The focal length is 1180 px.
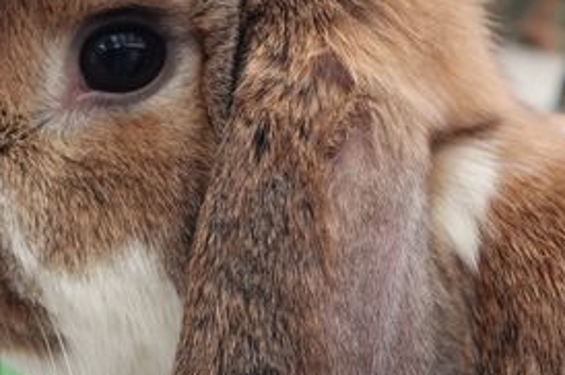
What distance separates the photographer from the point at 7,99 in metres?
0.74

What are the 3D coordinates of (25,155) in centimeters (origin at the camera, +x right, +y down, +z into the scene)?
(-16, -2, 73)

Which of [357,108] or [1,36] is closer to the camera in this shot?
[357,108]

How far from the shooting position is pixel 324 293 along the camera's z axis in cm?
62

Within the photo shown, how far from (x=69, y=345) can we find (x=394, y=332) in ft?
0.74

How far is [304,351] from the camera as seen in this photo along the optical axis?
24.6 inches

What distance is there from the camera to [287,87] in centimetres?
64

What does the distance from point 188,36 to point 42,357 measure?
0.76 ft

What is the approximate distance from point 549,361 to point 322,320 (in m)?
0.16

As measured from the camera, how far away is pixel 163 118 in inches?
28.2

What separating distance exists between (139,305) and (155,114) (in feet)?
0.39

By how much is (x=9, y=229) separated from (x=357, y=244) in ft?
0.77

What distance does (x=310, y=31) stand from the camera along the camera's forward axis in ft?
2.20

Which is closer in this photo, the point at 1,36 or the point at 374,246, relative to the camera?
the point at 374,246

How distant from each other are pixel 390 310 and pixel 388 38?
163mm

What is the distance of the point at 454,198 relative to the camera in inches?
28.0

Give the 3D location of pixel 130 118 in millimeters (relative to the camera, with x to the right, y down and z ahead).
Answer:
(-91, -42, 720)

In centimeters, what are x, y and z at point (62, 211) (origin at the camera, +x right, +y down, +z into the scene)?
(-13, 1, 72)

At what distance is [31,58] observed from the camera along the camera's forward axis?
737 mm

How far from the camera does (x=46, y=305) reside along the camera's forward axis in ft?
2.43
